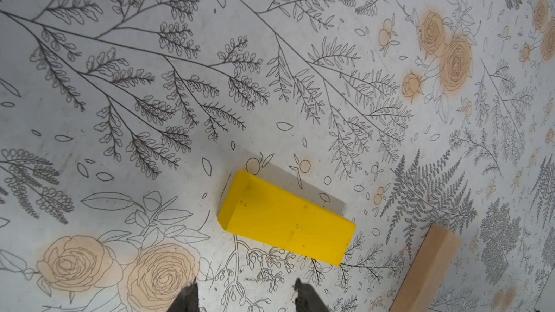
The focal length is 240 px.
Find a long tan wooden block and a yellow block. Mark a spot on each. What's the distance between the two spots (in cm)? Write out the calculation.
Long tan wooden block: at (428, 271), depth ≈ 20.9 cm
Yellow block: at (264, 214), depth ≈ 12.6 cm
Gap across the image ≈ 16.5 cm
Depth gap = 20.9 - 12.6 = 8.3 cm
Straight-line distance = √(gap across the image² + depth gap²) = √(16.5² + 8.3²) = 18.5 cm
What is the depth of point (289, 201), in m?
0.131
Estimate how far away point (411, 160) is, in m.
0.192
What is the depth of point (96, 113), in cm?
10.0
